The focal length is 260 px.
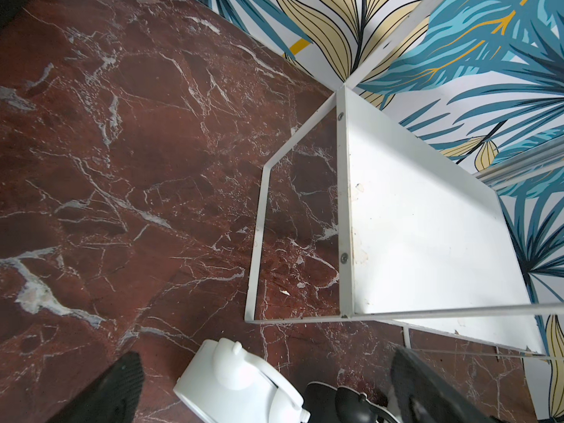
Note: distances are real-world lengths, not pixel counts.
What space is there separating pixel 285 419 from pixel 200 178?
24.9 centimetres

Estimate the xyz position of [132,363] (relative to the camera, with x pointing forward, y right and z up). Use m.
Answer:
(0.086, -0.052, -0.049)

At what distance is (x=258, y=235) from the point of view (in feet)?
1.113

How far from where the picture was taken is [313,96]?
515 mm

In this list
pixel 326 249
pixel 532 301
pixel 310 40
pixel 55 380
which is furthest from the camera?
pixel 532 301

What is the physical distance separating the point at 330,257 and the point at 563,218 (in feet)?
2.164

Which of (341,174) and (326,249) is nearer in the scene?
(341,174)

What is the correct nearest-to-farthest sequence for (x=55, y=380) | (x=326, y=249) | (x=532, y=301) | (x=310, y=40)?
(x=55, y=380)
(x=326, y=249)
(x=310, y=40)
(x=532, y=301)

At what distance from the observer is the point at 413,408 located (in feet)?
0.277

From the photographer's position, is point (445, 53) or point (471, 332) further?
point (445, 53)

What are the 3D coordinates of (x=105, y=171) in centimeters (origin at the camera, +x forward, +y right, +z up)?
(26.3, -18.8, 4.0)

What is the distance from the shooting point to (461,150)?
29.66 inches

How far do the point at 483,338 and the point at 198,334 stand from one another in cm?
27.1

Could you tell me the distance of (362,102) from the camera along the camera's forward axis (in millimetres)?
267

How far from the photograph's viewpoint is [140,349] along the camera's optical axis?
0.231m

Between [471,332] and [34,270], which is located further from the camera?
[471,332]

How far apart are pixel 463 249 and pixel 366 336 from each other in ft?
0.601

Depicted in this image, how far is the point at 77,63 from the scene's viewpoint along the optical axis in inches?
11.14

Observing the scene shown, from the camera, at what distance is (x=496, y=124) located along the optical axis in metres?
0.671

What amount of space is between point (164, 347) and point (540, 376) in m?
0.821

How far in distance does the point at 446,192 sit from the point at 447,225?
0.143 ft

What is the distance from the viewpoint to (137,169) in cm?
28.2

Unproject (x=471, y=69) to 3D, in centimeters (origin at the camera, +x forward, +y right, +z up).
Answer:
(55.4, 38.3, 27.1)
